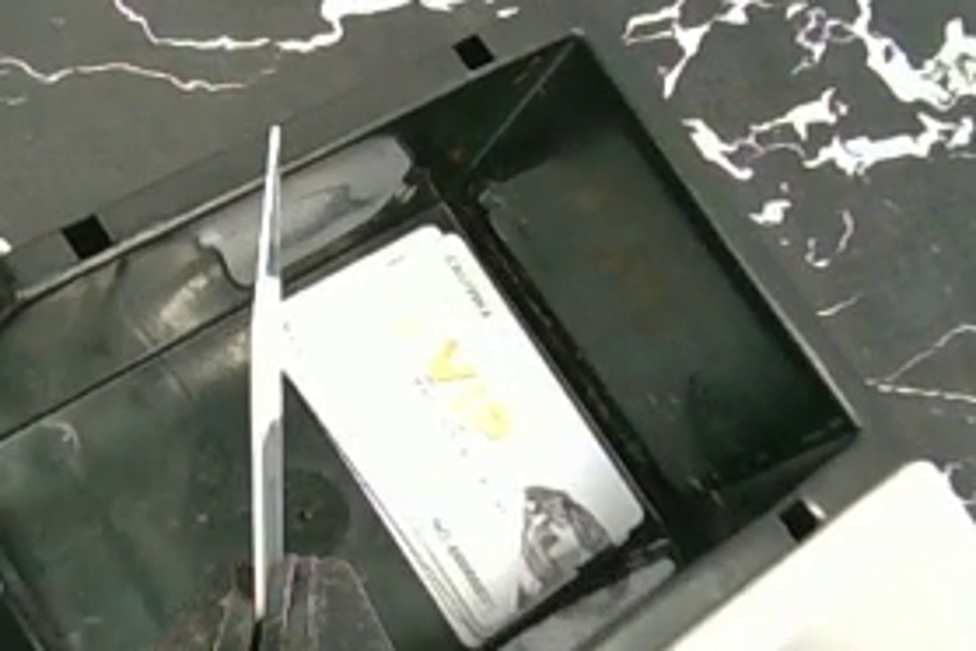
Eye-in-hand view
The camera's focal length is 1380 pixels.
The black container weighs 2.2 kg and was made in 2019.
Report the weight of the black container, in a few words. 2.2 kg
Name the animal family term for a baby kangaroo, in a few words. a joey
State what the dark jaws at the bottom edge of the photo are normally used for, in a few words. gripping and holding objects
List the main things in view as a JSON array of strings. ["black tray", "stack of white cards", "thin white item in gripper", "gripper jaws", "dark marbled surface", "white object at lower right corner"]
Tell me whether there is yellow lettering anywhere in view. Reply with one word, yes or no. Yes
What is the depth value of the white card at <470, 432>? 33 centimetres
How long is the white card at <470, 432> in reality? 9 centimetres
